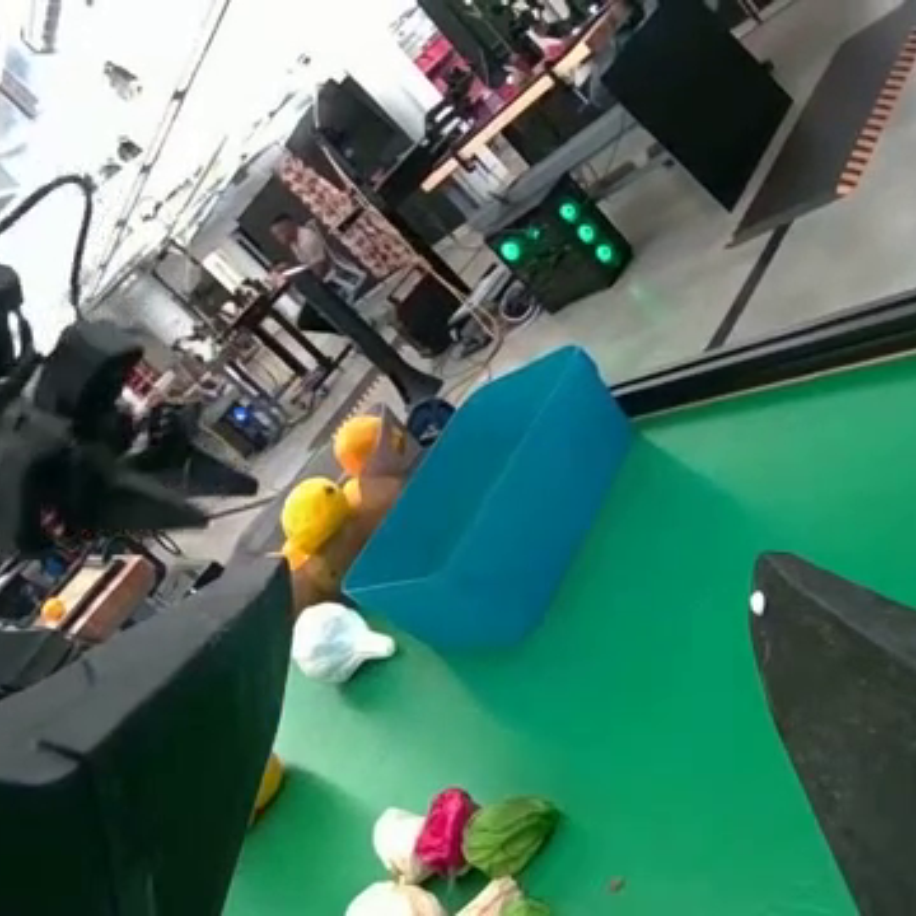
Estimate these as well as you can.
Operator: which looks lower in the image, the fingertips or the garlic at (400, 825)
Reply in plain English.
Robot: In the image, the garlic at (400, 825) appears lower than the fingertips.
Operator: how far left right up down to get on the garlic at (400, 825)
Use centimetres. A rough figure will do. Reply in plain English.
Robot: Pointing the fingers straight at the garlic at (400, 825) calls for a shift of 3 centimetres to the left and 23 centimetres down.
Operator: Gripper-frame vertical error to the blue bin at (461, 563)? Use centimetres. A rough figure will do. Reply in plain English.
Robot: The TCP, moving up or down in the tool frame to center on the blue bin at (461, 563), needs to go 15 centimetres down.
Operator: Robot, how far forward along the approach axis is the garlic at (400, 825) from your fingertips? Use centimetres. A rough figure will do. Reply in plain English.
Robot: Projected onto the approach axis, the distance from the fingertips to the garlic at (400, 825) comes to 19 centimetres.
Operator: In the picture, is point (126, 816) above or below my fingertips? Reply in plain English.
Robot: Point (126, 816) appears below the fingertips in the picture.
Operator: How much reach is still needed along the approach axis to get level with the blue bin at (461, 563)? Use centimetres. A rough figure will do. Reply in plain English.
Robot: Along the tool axis, the blue bin at (461, 563) sits beyond the tool tip by 28 centimetres.
